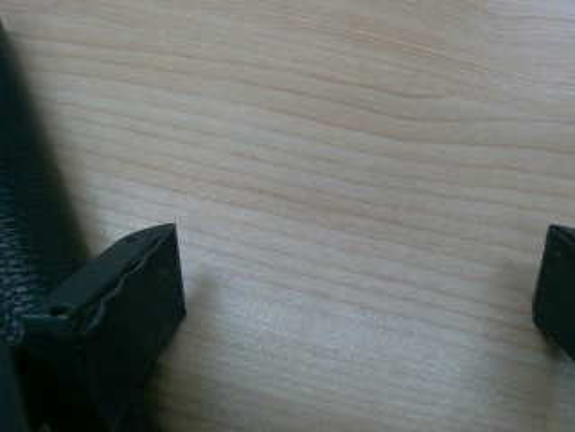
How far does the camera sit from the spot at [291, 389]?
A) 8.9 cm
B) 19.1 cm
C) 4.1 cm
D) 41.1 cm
A

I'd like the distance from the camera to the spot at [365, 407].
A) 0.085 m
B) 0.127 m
A

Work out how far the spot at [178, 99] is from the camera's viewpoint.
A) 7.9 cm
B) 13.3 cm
B

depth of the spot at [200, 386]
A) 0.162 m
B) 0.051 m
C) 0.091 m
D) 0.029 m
C

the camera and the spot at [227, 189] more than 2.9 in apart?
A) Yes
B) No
A

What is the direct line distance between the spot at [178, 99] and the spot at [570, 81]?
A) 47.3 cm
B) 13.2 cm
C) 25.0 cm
B

